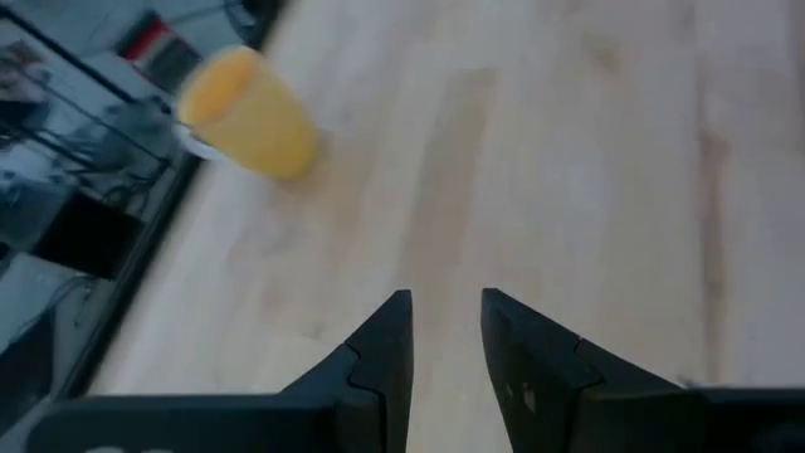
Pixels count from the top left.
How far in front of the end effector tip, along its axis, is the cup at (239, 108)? 23.2 centimeters more.
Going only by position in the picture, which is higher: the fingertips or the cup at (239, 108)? In the picture, the cup at (239, 108) appears higher than the fingertips.
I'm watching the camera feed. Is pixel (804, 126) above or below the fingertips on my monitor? In the photo, pixel (804, 126) is above the fingertips.
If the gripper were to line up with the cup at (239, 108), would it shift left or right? From what I can see, left.
